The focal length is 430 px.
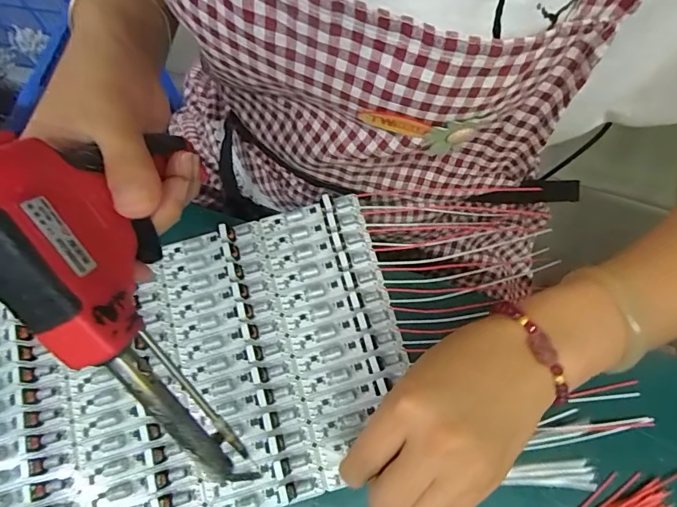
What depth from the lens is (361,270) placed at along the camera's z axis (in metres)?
0.305

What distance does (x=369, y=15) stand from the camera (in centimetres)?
19.0

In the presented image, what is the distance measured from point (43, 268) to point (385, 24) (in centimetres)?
16.6

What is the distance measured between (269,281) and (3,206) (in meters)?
0.168

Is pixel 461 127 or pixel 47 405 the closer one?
pixel 461 127

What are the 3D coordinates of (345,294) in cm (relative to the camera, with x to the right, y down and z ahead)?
(0.6, 3.0, 30.2)

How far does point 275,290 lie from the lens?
308 mm

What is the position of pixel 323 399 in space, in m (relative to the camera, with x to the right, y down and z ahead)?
(-0.009, 0.099, 0.279)

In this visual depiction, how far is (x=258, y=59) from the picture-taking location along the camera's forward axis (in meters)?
0.237

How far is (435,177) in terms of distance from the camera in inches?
12.94

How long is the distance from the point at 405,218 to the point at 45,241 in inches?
10.94

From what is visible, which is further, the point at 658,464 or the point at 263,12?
the point at 658,464

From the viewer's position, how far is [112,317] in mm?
181

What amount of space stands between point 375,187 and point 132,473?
262mm

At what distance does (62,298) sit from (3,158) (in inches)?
2.19

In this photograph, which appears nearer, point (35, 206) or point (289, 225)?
point (35, 206)

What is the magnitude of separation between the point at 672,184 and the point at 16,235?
138.5cm

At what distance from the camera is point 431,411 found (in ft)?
0.594

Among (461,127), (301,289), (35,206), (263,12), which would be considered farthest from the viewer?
(301,289)

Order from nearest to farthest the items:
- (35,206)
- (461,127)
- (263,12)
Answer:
(35,206) → (263,12) → (461,127)

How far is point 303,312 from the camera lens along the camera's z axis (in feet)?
0.984

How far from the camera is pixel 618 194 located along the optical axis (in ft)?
3.899

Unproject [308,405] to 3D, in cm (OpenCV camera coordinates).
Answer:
(-1.9, 10.2, 27.9)
